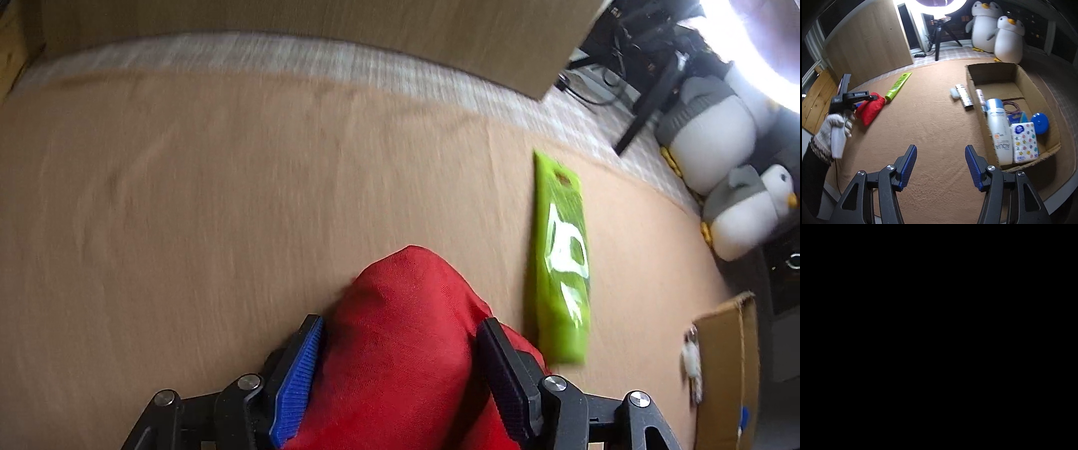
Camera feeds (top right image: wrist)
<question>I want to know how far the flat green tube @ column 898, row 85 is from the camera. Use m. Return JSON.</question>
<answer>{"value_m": 0.351}</answer>
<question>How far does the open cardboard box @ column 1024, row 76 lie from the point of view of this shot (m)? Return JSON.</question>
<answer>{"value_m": 0.212}</answer>
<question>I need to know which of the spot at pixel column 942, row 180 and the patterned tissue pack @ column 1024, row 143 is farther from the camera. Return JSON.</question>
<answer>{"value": "spot at pixel column 942, row 180"}</answer>
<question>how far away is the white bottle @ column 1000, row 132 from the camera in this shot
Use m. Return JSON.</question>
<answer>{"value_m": 0.175}</answer>
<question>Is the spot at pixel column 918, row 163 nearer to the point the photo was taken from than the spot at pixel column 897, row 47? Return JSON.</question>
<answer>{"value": true}</answer>
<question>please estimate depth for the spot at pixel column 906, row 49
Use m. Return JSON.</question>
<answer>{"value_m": 0.390}</answer>
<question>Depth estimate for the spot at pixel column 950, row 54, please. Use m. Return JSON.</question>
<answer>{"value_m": 0.434}</answer>
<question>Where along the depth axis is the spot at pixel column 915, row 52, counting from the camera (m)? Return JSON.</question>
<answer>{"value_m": 0.507}</answer>
